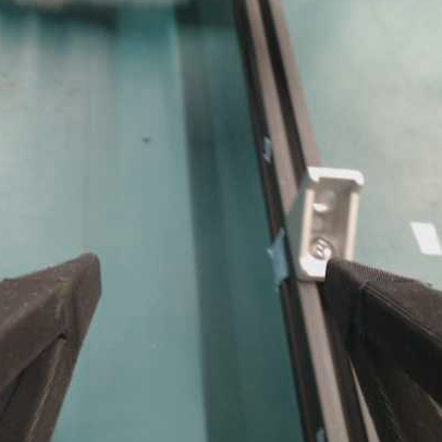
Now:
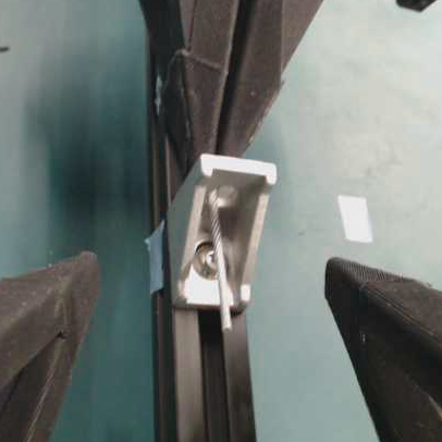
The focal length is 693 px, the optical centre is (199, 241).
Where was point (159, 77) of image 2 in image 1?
[267, 135]
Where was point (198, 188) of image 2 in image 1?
[308, 191]
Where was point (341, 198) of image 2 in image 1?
[413, 224]
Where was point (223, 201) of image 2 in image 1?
[327, 207]
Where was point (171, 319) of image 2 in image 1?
[297, 291]
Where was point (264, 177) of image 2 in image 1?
[353, 181]
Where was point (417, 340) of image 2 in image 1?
on the gripper
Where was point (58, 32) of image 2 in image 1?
[183, 123]
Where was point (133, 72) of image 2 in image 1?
[240, 146]
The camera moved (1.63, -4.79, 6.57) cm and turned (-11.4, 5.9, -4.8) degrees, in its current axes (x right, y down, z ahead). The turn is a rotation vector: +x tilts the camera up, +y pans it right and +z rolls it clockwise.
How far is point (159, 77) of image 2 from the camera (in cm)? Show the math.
In image 1: (267, 135)
Lens distortion: small
Without the rotation = (267, 135) rotated by (11.4, -5.9, 4.8) degrees = (212, -8)
Shift in y = -8 - 77 = -85 px
Pixels from centre = -8 - 241 = -249 px
Depth = (focal length × move down - pixels from centre × move ahead) / shift = (693 × (-4.79) - (-249) × 6.57) / (-85) = (-3319.47 - (-1635.93)) / (-85) = -1683.54 / (-85) = 19.8 cm
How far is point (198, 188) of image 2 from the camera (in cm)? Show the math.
In image 1: (308, 191)
Lens distortion: small
Without the rotation = (308, 191) rotated by (11.4, -5.9, 4.8) degrees = (248, 57)
Shift in y = 57 - 188 = -131 px
Pixels from centre = 57 - 241 = -184 px
Depth = (focal length × move down - pixels from centre × move ahead) / shift = (693 × (-4.79) - (-184) × 6.57) / (-131) = (-3319.47 - (-1208.88)) / (-131) = -2110.59 / (-131) = 16.1 cm
